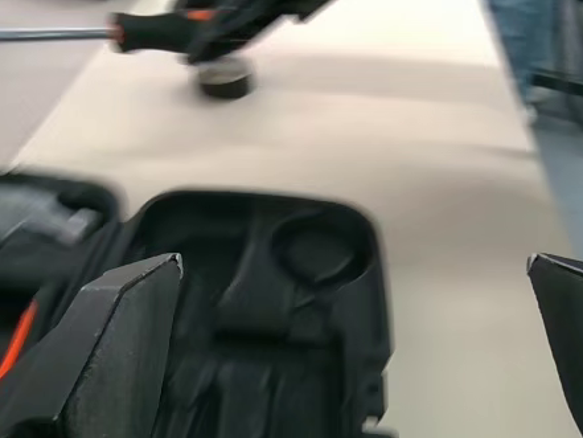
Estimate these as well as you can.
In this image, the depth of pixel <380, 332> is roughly 24.0 cm.
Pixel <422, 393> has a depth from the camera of 24.2 cm.
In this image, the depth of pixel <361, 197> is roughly 34.7 cm.
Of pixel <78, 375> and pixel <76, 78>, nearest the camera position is pixel <78, 375>.
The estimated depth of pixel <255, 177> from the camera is 36.3 cm.
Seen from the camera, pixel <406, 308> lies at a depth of 27.9 cm.
